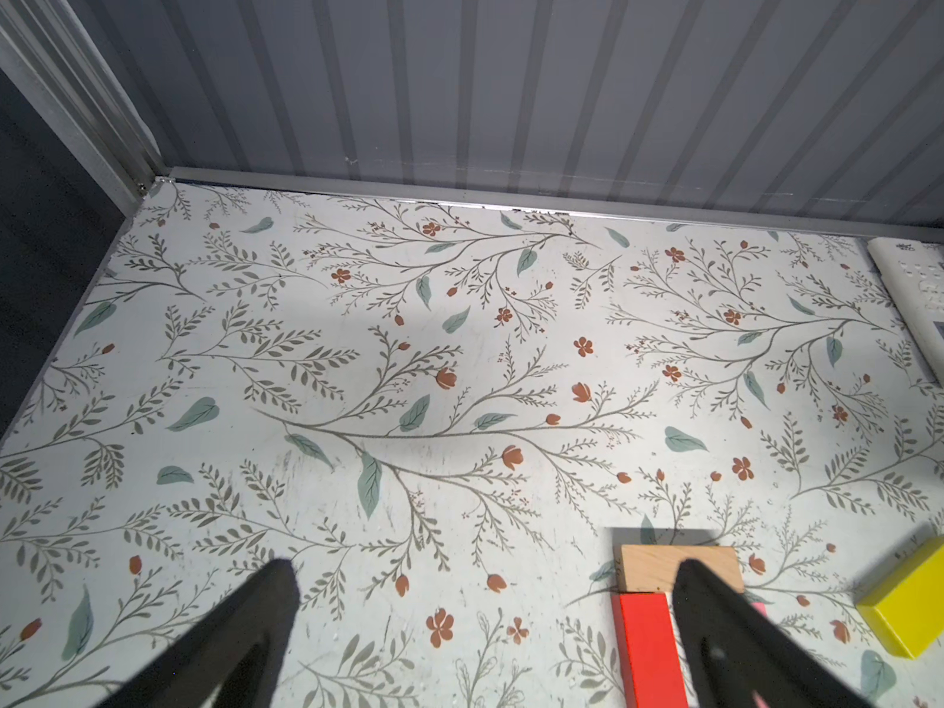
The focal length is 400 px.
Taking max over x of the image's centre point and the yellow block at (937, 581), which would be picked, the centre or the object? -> the object
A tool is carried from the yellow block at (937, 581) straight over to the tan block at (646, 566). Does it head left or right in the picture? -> left
